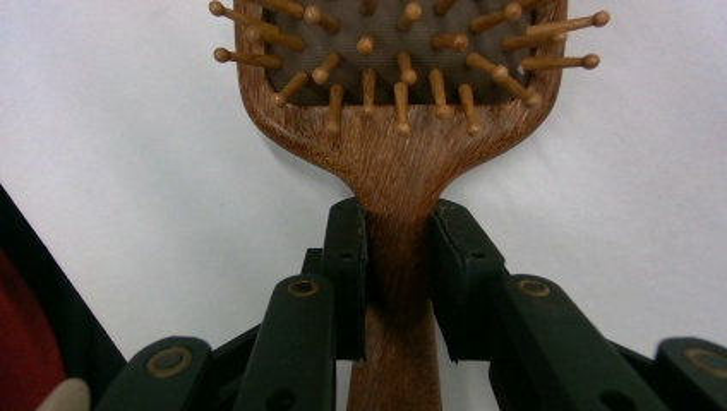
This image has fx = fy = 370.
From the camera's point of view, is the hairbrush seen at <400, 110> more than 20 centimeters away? No
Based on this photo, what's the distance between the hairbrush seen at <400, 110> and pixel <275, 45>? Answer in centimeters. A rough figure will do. I'd say 3 centimeters.
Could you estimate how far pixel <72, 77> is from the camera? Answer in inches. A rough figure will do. The camera is 4 inches from pixel <72, 77>.
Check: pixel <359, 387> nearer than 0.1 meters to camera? Yes
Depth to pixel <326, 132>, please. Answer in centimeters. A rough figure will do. The camera is 8 centimeters from pixel <326, 132>.
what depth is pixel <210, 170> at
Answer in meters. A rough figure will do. Approximately 0.11 meters.
